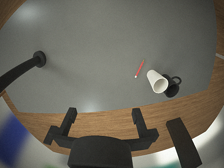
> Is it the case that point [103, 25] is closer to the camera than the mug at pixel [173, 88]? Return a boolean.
True
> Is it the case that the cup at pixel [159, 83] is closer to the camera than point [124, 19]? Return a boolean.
False
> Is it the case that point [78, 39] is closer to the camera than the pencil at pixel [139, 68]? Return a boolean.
True
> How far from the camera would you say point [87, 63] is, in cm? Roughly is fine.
The depth is 40 cm.
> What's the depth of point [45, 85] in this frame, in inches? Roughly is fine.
Close to 18 in.
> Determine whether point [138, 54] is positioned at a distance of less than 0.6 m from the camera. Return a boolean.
True
